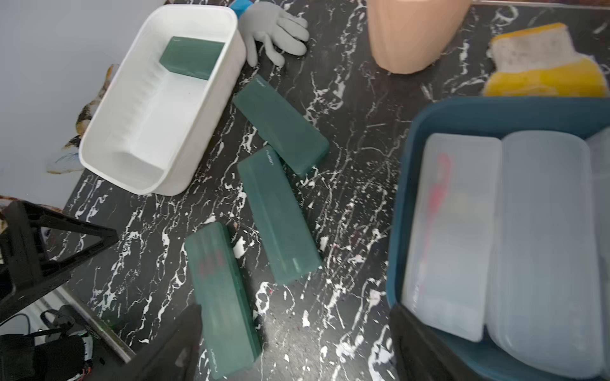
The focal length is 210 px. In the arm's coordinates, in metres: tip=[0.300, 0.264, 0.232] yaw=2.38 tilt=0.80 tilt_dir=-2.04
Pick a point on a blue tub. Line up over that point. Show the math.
Blue tub: pixel (463, 111)
Spot straight below the gripper: (342, 279)
Offset right in the picture: about 0.149 m
Offset up in the picture: about 0.173 m
Picture right, in the arm's axes = (cos(yaw), sin(yaw)) = (cos(2.38), sin(2.38)) = (-0.724, 0.690)
Picture up, in the arm's axes = (-sin(yaw), cos(yaw)) = (-0.690, -0.724)
Move = offset right * picture right + offset up * picture up = 0.149 * (-0.724, 0.690) + 0.173 * (-0.690, -0.724) = (-0.227, -0.022) m
Goal = tip + move = (0.300, 0.264) + (-0.227, -0.022) = (0.073, 0.242) m
Distance to move = sqrt((-0.227)^2 + (-0.022)^2) = 0.228 m
Lined up already (within 0.02 m)? 0.228 >= 0.02, so no
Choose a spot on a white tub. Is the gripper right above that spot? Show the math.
White tub: pixel (204, 132)
Spot straight below the gripper: (342, 279)
Offset right in the picture: about -0.225 m
Offset up in the picture: about 0.227 m
Picture right, in the arm's axes = (cos(yaw), sin(yaw)) = (cos(2.38), sin(2.38)) = (-0.724, 0.690)
Picture up, in the arm's axes = (-sin(yaw), cos(yaw)) = (-0.690, -0.724)
Move = offset right * picture right + offset up * picture up = -0.225 * (-0.724, 0.690) + 0.227 * (-0.690, -0.724) = (0.006, -0.320) m
Goal = tip + move = (0.300, 0.264) + (0.006, -0.320) = (0.306, -0.056) m
Distance to move = sqrt(0.006^2 + (-0.320)^2) = 0.320 m
Lined up (within 0.02 m)? 0.320 >= 0.02, so no
